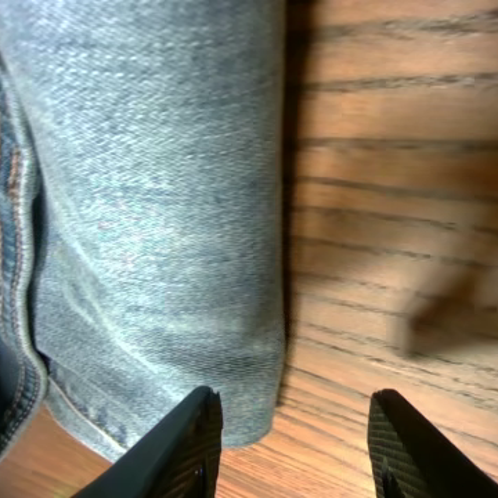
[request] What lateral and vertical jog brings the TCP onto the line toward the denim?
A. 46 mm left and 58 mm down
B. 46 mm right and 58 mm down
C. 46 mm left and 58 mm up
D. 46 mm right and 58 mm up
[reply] C
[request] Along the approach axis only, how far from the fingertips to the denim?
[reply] 11 mm
